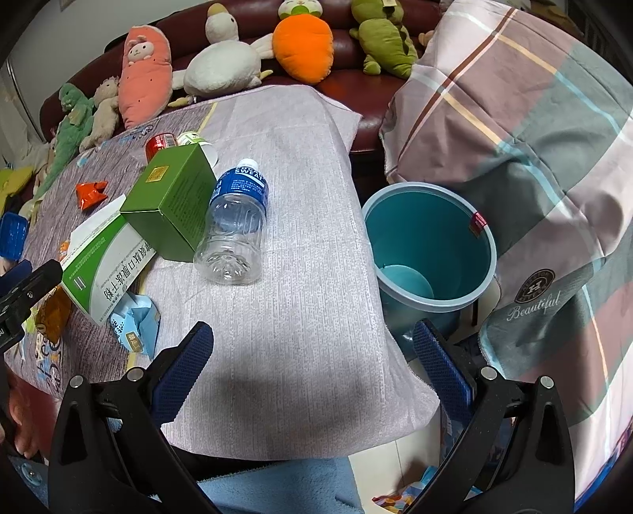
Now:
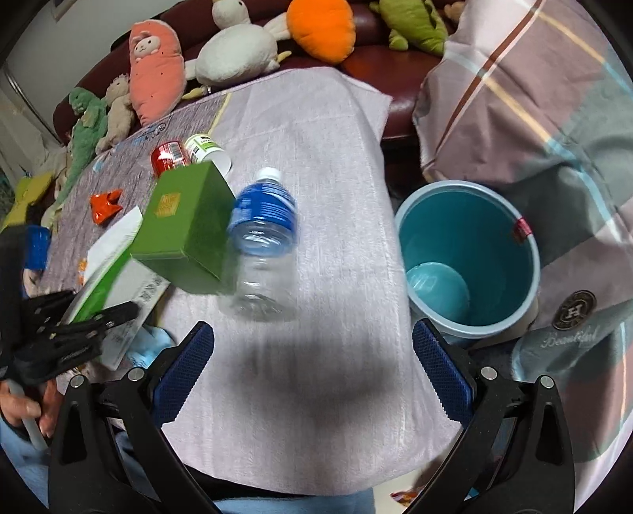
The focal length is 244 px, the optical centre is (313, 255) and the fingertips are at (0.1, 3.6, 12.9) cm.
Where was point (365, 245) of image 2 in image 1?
[336, 221]
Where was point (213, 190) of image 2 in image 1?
[197, 168]
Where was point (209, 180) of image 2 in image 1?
[195, 158]
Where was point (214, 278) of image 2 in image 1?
[191, 250]
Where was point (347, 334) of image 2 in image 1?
[322, 293]
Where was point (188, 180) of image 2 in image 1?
[176, 156]
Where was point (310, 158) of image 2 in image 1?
[289, 157]
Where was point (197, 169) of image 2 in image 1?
[185, 149]
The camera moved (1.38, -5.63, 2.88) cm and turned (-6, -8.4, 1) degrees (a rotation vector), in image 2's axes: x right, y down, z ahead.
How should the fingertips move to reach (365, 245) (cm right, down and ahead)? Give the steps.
In image 1: (336, 221)
Lens distortion: small
Corrected for the turn = (336, 221) rotated by (6, 8.4, -1) degrees = (373, 192)
Shift in y = 192 − 245 = -53 px
Pixels from centre = 192 − 255 = -63 px
Depth = (focal length × move down − pixels from centre × move ahead) ÷ shift = (244 × (-5.63) − (-63) × 2.88) ÷ (-53) = (-1373.72 − (-181.44)) ÷ (-53) = -1192.28 ÷ (-53) = 22.5 cm
Right of the camera = (x − centre x) × depth ÷ focal length = (365 − 313) × 22.5 ÷ 244 = 4.8 cm
Down from the camera = (y − centre y) × depth ÷ focal length = (245 − 255) × 22.5 ÷ 244 = -0.9 cm
From the fingertips = (right, down, depth) − fingertips = (4.8, -0.9, 22.5) − (0.1, 3.6, 12.9) = (4.7, -4.5, 9.6) cm
Would closing now pinch that exact spot? no
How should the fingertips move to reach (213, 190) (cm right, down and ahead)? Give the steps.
In image 1: (197, 168)
Lens distortion: too large to triangulate
Estimated depth ≈ 20.1 cm
Right of the camera ≈ -9.0 cm
Down from the camera ≈ -5.8 cm
From the fingertips = (right, down, depth) − fingertips = (-9.0, -5.8, 20.1) − (0.1, 3.6, 12.9) = (-9.1, -9.4, 7.2) cm
Would closing now pinch that exact spot? no
